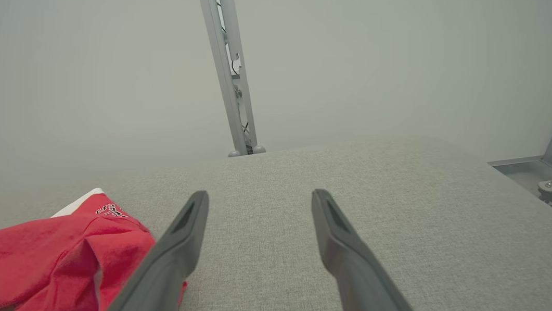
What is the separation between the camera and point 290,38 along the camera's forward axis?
0.66m

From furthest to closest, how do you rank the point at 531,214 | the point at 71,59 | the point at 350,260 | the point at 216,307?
the point at 71,59, the point at 531,214, the point at 216,307, the point at 350,260

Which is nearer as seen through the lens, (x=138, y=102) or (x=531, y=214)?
(x=531, y=214)

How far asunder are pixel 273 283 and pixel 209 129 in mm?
585

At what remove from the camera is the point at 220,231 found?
0.29 m

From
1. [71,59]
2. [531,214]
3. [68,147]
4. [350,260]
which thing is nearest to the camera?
[350,260]

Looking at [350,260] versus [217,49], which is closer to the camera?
[350,260]

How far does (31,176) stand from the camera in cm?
74.3

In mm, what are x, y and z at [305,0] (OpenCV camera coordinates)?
(66, -359, 627)

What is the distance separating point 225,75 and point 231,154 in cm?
22.7

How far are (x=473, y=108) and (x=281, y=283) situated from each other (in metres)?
0.83

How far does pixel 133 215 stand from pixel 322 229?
319 mm

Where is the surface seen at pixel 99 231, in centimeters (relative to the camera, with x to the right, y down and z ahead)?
(-14.6, 6.2, 19.6)

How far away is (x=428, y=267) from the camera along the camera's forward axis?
0.753ft

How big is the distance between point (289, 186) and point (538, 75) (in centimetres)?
85.2

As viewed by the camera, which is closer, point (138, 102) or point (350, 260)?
point (350, 260)

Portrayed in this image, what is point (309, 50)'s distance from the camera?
0.68m

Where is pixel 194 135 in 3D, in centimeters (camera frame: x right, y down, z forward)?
(-24.1, -5.8, 74.4)

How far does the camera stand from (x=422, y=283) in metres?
0.22

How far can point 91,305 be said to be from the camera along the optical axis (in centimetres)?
18.2

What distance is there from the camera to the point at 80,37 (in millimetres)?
606

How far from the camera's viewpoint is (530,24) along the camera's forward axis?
2.250ft

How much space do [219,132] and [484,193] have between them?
612mm
